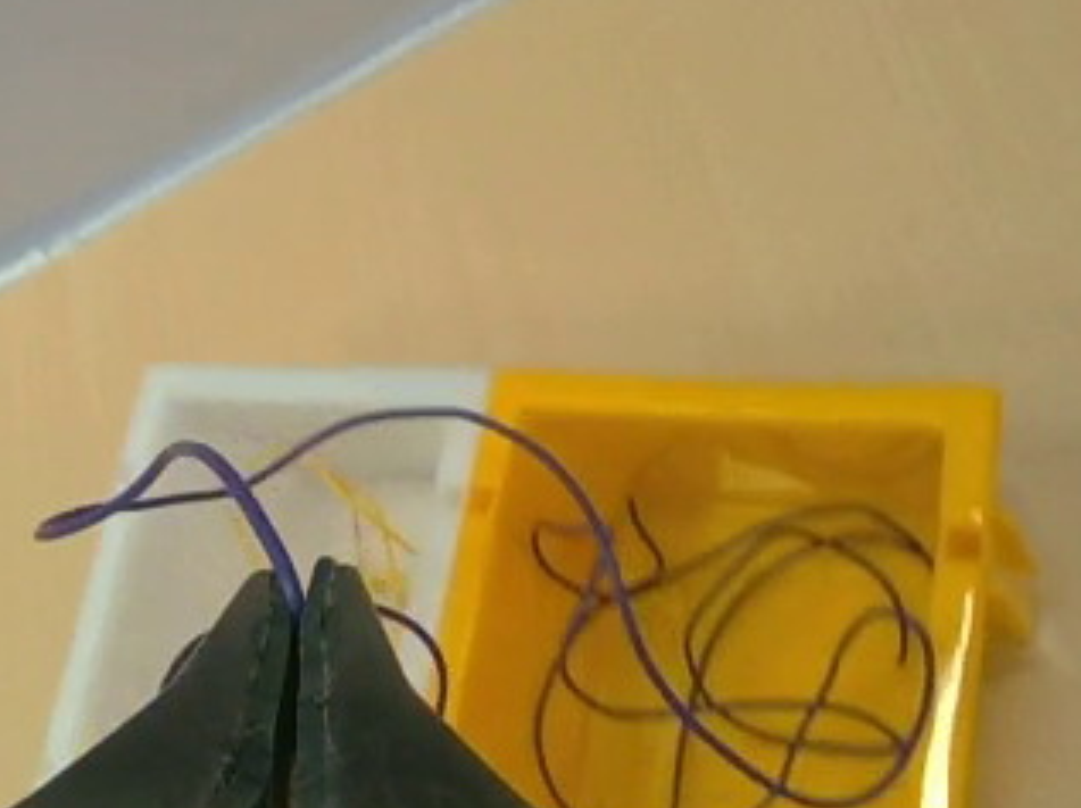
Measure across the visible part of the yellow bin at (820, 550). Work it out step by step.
True size ≈ 14.0 cm
Edge pixels: (448, 601), (1027, 624)
Size in pixels = √((1027 - 448)² + (624 - 601)²) = 579 px
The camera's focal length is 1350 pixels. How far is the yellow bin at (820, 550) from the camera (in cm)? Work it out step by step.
Distance = focal length × true size / size in pixels = 1350 × 14.0 / 579 = 32.6 cm
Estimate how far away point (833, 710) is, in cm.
34.2
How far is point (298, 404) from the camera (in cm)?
37.9
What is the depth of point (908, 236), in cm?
37.8
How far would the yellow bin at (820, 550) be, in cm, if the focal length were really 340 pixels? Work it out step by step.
Distance = focal length × true size / size in pixels = 340 × 14.0 / 579 = 8.2 cm
